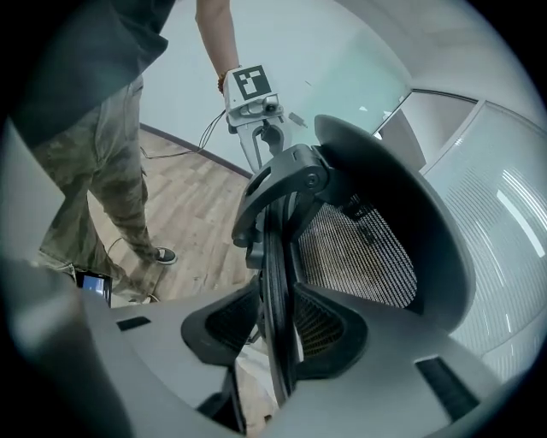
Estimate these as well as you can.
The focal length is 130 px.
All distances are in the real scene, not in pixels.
For the log: distance between point (209,168) and point (235,200)?
0.63 m.
How far would I have to move to get from point (220,146) to point (168,298) in a straight line?
1.77 m.
Check if point (188,285) is closer to camera than point (208,159). Return a boolean.
True
